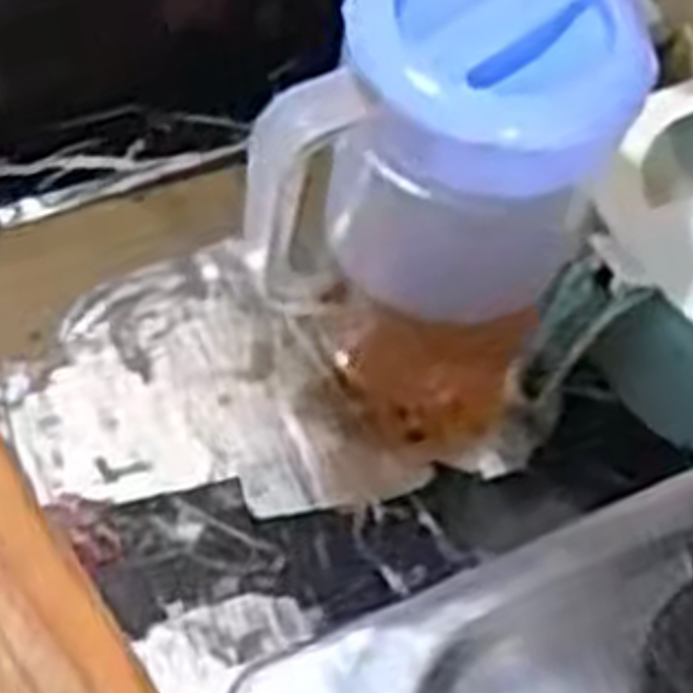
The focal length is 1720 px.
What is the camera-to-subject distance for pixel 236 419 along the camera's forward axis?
2.266 ft

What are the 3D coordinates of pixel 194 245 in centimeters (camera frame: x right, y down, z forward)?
(-6.5, -4.4, 73.6)

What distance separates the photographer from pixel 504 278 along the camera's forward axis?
0.678 m

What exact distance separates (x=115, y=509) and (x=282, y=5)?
0.242 meters

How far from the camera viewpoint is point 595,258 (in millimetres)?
659

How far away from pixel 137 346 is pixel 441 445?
0.130m

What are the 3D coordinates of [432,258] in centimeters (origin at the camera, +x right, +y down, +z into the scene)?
(3.3, -3.4, 67.7)

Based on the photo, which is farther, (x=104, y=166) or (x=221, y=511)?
(x=104, y=166)

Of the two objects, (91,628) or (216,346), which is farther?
(216,346)

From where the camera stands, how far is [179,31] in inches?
29.86

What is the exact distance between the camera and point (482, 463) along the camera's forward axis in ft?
2.279

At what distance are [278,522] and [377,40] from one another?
196 millimetres

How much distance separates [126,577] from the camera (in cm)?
64.8

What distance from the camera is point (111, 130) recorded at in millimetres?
763

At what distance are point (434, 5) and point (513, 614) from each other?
0.207m

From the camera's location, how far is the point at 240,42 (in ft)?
2.503

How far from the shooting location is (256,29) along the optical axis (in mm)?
761

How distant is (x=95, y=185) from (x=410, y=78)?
21.4 centimetres

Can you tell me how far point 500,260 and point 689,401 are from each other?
0.089 meters

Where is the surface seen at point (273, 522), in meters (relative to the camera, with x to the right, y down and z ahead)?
(-0.028, 0.069, 0.669)
